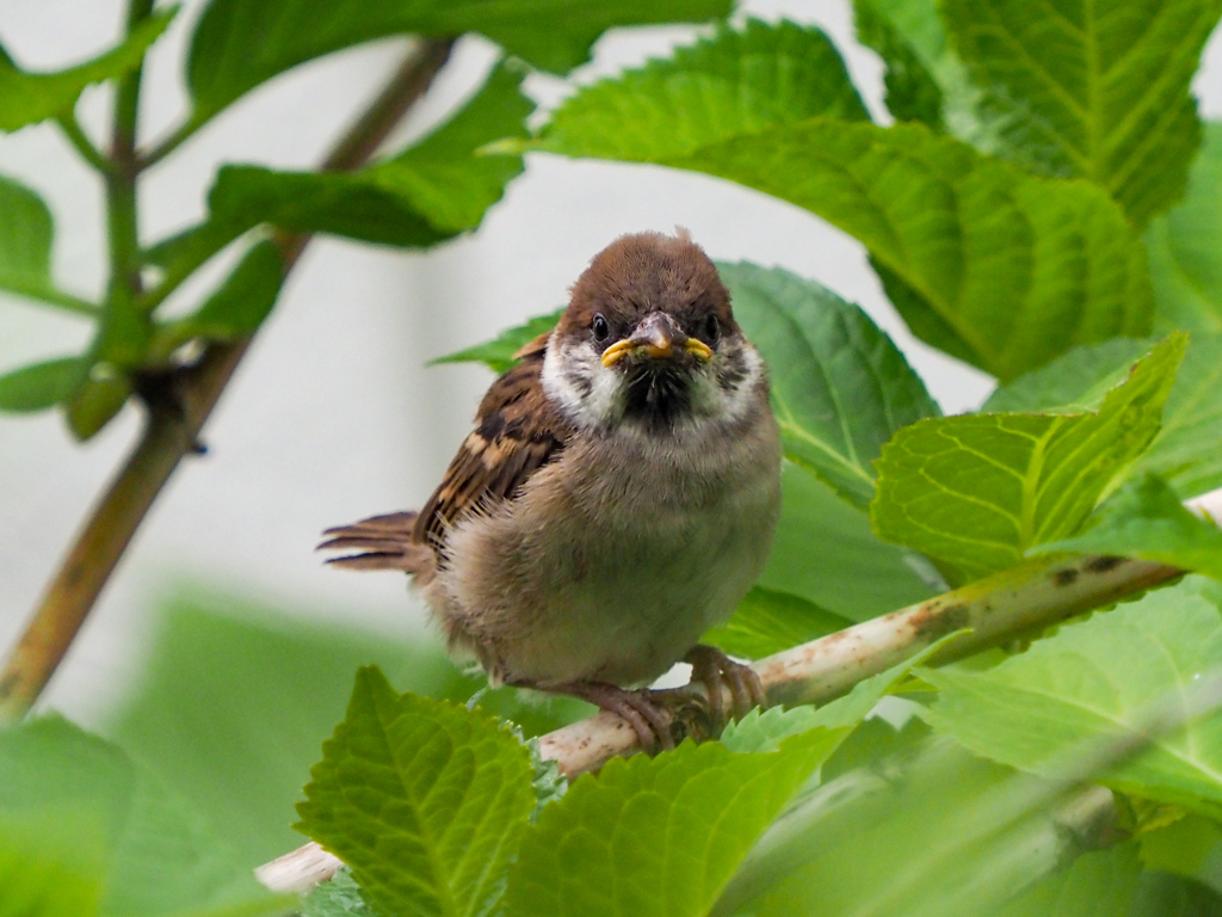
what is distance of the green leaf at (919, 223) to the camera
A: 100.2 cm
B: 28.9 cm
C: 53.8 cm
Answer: B
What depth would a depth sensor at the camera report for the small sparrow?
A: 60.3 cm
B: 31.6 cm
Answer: B
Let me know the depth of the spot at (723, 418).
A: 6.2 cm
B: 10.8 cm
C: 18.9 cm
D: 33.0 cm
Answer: D
